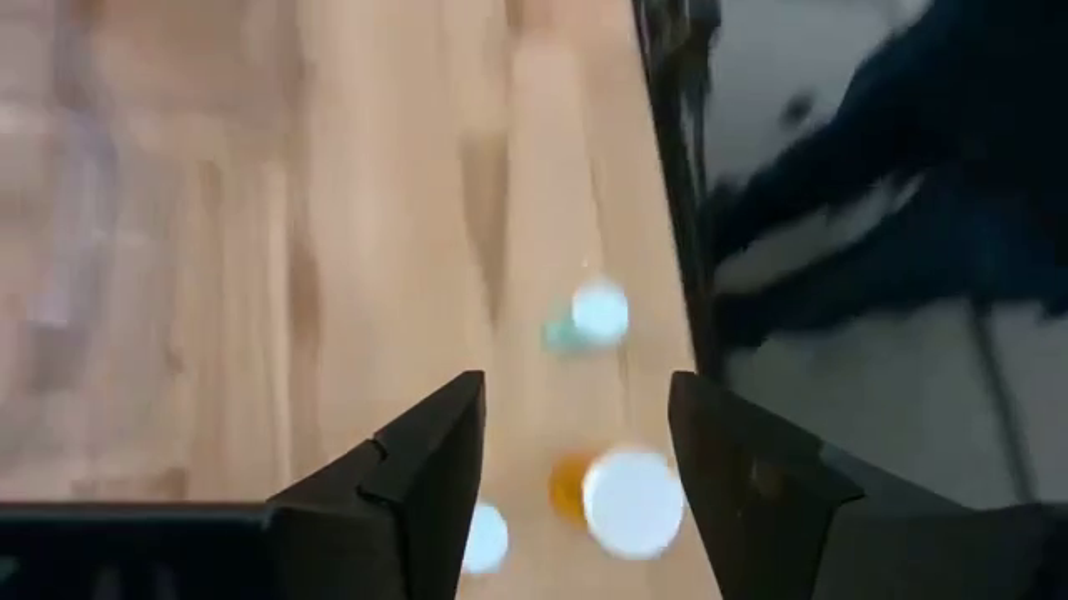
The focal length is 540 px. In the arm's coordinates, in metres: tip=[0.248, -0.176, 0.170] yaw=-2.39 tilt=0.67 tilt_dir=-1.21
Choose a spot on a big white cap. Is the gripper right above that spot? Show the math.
Big white cap: at (626, 497)
Where the gripper would land: (456, 429)
Error right in the image ~ 0.064 m
Error up in the image ~ -0.031 m
Image right, in the arm's axes = (cos(yaw), sin(yaw)) = (cos(-2.39), sin(-2.39)) = (-0.731, -0.683)
Image up, in the arm's axes = (-sin(yaw), cos(yaw)) = (0.683, -0.731)
Move = error right * image right + error up * image up = 0.064 * (-0.731, -0.683) + (-0.031) * (0.683, -0.731) = (-0.068, -0.021) m
Goal = tip + move = (0.248, -0.176) + (-0.068, -0.021) = (0.180, -0.197) m
Distance to move = sqrt((-0.068)**2 + (-0.021)**2) = 0.071 m
Lined up (within 0.02 m)? 0.071 >= 0.02, so no
